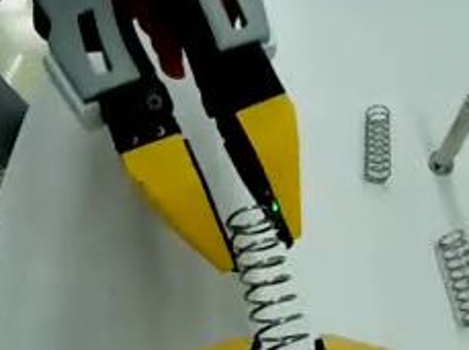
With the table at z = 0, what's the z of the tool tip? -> I'd estimate 6.2cm.
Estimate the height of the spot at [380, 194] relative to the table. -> Its height is 0.0cm.
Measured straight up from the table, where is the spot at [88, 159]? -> It's 0.0cm up.
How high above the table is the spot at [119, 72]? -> Its height is 10.7cm.
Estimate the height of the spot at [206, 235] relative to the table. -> It's 8.1cm up.
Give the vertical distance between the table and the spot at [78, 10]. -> Its height is 11.8cm.
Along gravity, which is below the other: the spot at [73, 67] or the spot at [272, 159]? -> It's the spot at [272, 159].
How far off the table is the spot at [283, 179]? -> It's 8.5cm up.
